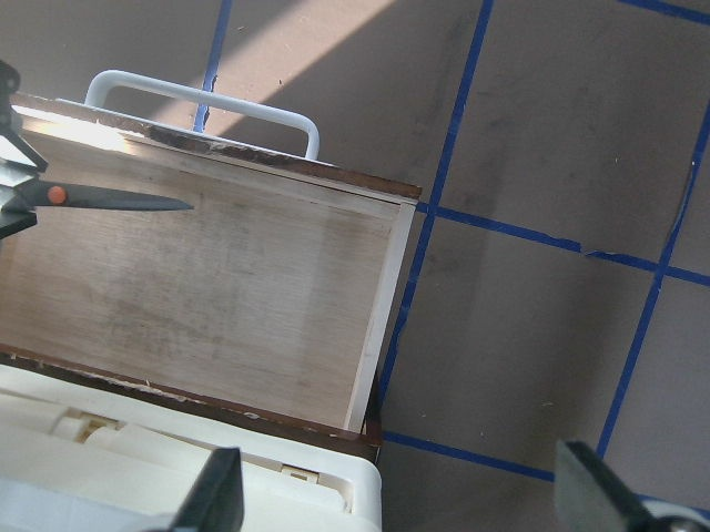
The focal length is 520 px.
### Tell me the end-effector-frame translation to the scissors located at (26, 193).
204mm left, then 86mm up, then 142mm forward.

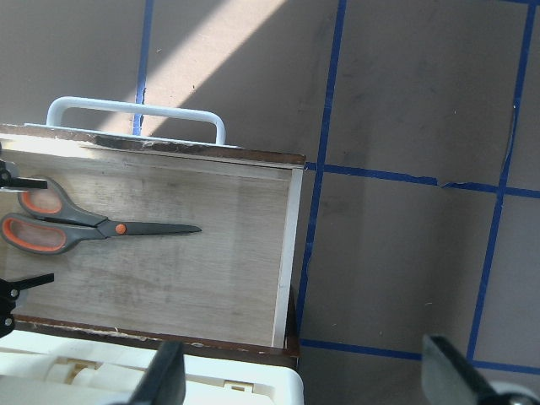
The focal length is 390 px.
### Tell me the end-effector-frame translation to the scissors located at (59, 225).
224mm left, then 13mm up, then 226mm forward.

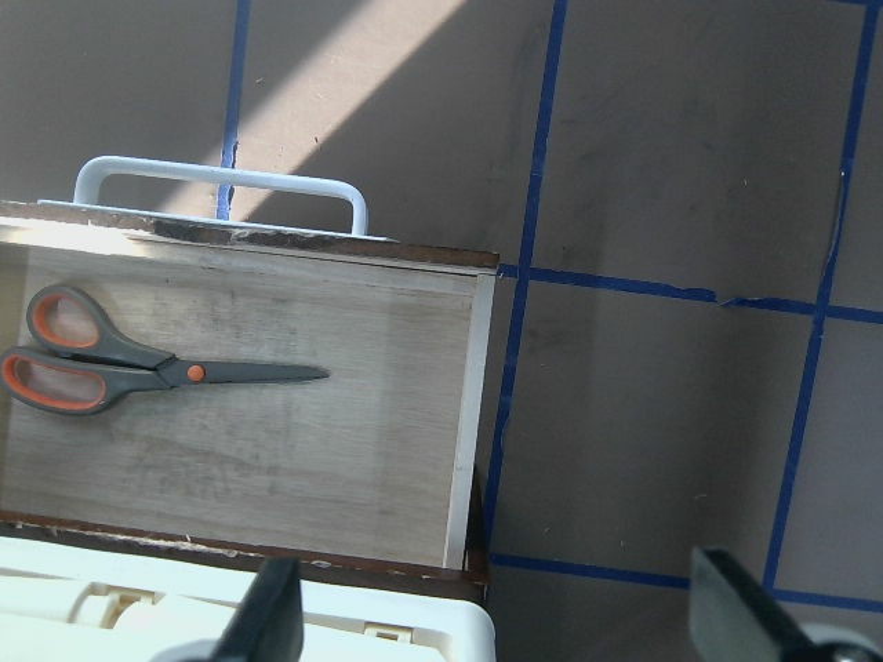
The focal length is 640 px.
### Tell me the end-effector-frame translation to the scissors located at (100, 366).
222mm left, then 14mm up, then 226mm forward.

